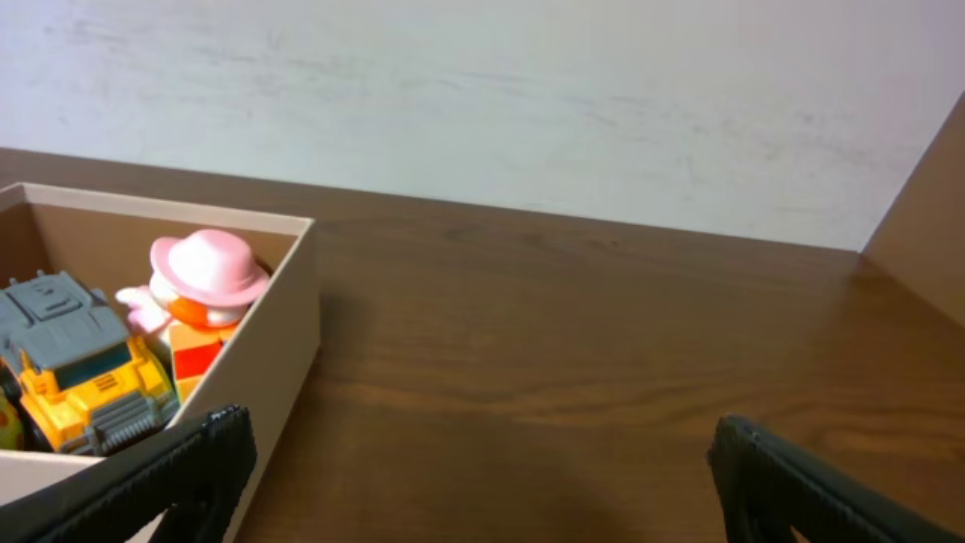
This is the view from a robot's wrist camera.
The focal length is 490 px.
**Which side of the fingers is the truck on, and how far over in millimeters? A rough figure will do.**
Roughly 192 mm left for the truck.

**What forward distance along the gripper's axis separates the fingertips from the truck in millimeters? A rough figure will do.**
The truck: 119 mm.

